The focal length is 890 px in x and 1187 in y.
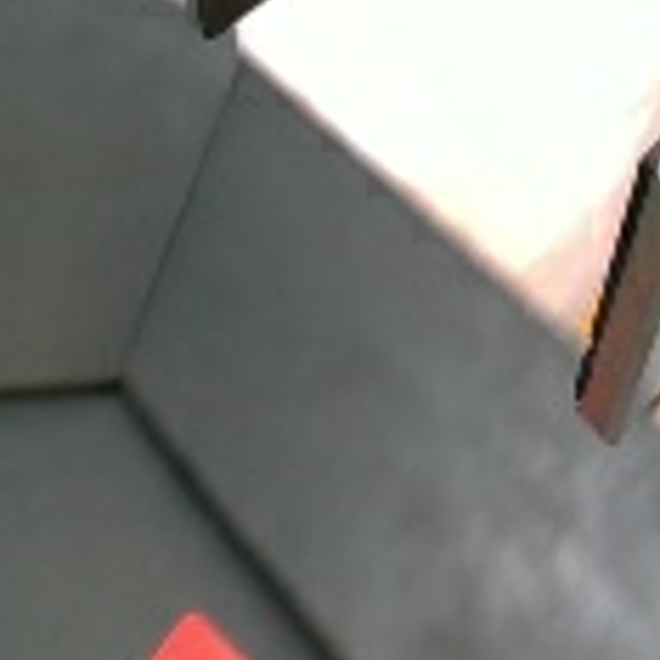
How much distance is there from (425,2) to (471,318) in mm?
237

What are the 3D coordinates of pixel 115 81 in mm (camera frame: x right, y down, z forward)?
(-136, -119, 565)

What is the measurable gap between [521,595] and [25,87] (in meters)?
0.349

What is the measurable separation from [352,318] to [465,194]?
0.158 metres

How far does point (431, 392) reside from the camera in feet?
1.705

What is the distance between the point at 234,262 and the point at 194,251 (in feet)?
0.093

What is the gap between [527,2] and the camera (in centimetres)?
64.2

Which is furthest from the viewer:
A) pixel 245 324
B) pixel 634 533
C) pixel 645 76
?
pixel 645 76

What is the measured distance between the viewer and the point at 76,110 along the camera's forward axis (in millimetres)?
537

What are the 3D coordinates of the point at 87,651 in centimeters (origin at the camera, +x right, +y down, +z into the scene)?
(-10.6, 10.5, 38.7)

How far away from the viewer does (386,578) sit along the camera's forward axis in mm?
470

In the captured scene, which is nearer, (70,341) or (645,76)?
(70,341)

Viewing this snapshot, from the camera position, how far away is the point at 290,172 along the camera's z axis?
1.995ft

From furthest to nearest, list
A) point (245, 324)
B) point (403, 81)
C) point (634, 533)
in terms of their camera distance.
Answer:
point (403, 81)
point (245, 324)
point (634, 533)

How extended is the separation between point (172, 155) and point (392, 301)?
171 millimetres

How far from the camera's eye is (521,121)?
640 millimetres

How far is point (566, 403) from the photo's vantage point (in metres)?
0.508

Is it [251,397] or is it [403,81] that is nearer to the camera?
[251,397]

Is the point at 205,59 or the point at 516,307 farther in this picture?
the point at 205,59

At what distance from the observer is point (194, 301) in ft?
1.862

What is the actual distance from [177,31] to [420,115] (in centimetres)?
19.1

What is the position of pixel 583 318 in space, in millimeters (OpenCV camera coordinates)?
(176, -6, 607)

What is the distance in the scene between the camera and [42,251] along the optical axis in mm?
507
